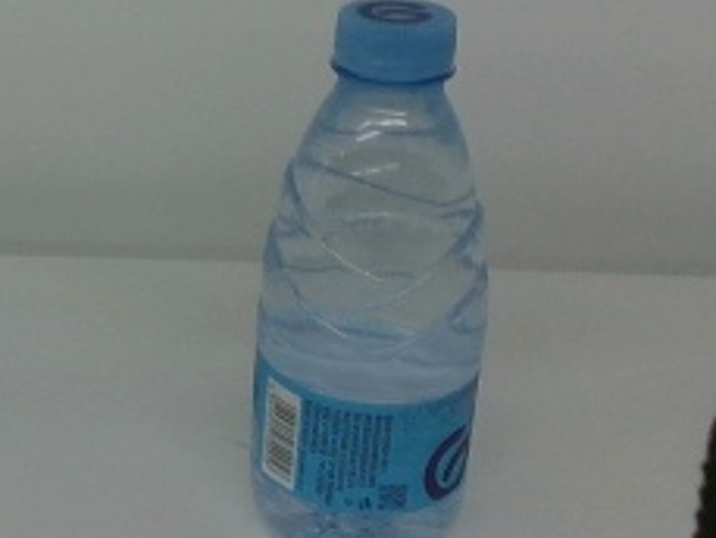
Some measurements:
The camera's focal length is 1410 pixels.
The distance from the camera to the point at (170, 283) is 59.9 centimeters.
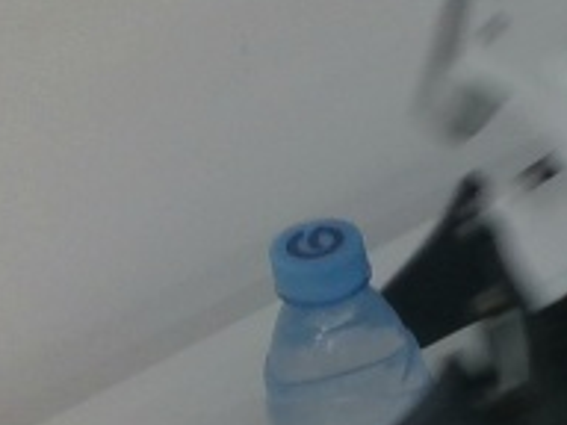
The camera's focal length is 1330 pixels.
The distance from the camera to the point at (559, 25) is 80.7 centimeters.
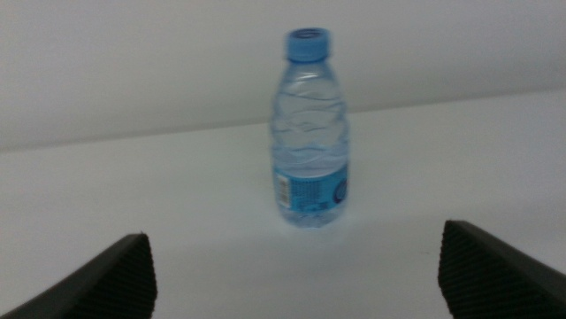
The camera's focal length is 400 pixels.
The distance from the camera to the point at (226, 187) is 42.9 centimeters.
